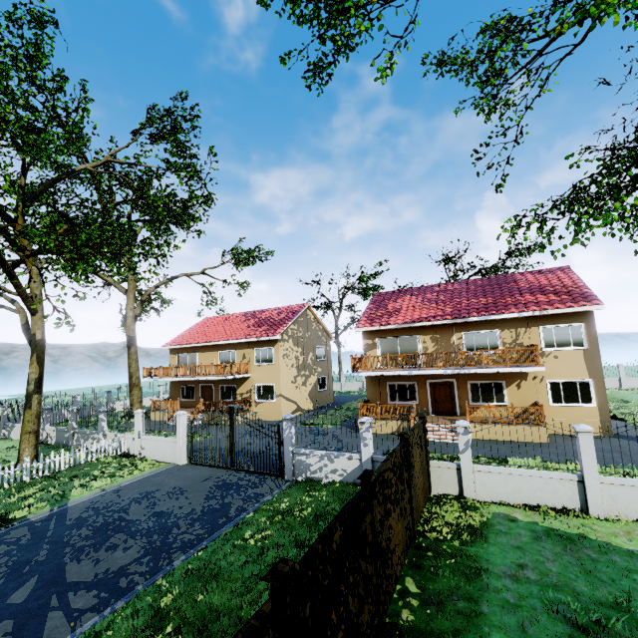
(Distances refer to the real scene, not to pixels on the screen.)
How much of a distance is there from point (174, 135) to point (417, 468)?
23.1 meters

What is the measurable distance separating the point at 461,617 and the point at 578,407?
16106mm

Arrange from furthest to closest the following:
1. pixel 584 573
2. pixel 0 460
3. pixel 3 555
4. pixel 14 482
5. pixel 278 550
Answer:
pixel 0 460, pixel 14 482, pixel 3 555, pixel 278 550, pixel 584 573

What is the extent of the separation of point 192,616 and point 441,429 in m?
14.9

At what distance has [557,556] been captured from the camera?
7031mm

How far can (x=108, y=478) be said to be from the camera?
1407 centimetres

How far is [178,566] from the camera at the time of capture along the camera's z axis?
7.67 meters

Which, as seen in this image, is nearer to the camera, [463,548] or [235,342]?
[463,548]

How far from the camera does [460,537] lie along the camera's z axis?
25.8 feet

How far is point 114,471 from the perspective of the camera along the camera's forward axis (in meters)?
15.2

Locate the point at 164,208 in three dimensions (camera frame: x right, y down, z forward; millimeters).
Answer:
(-15646, -11190, 32406)

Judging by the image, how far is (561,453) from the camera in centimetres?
1431

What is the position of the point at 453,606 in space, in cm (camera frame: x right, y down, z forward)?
(245, 526, 584)

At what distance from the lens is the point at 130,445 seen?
1770 centimetres

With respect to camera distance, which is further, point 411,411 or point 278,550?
point 411,411

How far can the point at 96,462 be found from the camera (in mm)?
16188

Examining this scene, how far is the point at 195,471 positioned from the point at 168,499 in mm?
3003

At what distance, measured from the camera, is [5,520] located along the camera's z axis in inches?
428

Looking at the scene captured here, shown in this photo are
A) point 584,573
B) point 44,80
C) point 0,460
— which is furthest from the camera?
point 44,80

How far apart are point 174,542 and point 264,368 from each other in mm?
17659

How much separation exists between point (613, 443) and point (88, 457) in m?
25.8

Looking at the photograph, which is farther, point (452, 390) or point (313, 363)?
point (313, 363)

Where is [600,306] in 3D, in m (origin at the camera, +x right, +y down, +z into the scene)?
(14.48, -0.64, 16.41)
